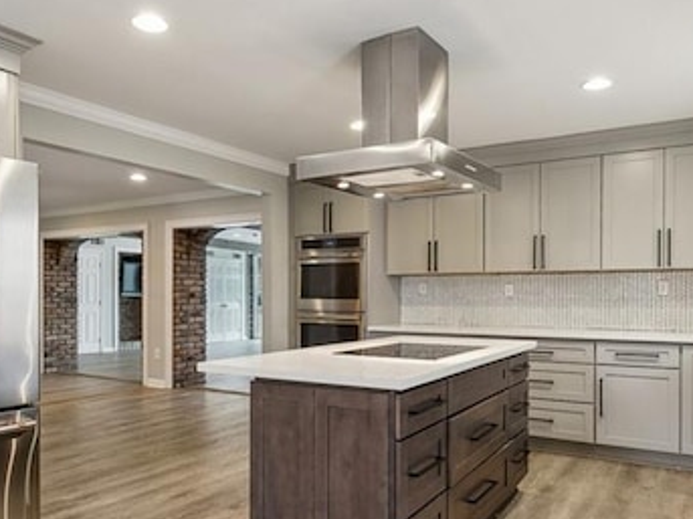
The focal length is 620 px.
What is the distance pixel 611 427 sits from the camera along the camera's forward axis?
4.38m

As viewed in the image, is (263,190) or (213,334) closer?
(263,190)

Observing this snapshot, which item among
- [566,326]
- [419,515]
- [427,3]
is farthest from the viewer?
[566,326]

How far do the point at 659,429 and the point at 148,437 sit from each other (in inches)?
151

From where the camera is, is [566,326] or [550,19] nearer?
[550,19]

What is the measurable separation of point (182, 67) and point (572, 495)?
3291 millimetres

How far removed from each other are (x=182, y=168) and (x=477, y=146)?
7.93 feet

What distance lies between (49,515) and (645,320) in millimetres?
4367

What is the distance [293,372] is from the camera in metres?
2.28

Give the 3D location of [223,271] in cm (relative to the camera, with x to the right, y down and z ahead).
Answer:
(-275, 29, 1375)

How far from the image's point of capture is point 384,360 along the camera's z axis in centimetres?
266

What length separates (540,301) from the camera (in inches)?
211

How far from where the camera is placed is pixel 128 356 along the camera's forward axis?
36.4 ft

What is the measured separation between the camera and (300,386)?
233cm

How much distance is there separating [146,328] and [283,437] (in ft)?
19.0

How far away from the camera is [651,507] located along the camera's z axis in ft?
11.3

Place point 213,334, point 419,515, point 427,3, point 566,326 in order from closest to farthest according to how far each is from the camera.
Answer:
point 419,515 → point 427,3 → point 566,326 → point 213,334

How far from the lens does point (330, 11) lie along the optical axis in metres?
2.75

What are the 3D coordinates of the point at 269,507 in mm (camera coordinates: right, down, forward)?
(-300, 967, 2370)

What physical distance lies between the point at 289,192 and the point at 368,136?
3160mm

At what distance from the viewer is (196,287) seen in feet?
26.1

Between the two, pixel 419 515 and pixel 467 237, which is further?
pixel 467 237

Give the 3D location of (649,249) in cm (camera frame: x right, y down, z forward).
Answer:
(222, -6, 466)
